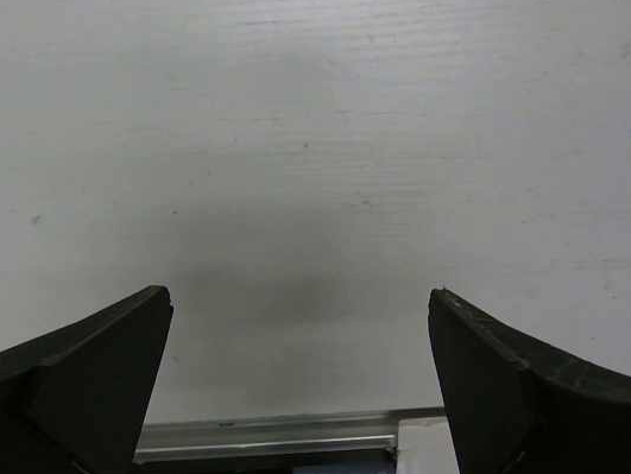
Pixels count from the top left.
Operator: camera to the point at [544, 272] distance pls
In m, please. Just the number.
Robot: 0.258
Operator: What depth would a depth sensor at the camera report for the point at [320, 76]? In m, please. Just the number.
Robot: 0.221
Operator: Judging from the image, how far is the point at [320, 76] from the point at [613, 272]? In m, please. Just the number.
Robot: 0.194
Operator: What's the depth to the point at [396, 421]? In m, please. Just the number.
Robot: 0.291
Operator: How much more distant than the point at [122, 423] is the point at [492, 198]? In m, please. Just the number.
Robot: 0.129
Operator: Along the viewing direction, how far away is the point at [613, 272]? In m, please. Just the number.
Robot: 0.260
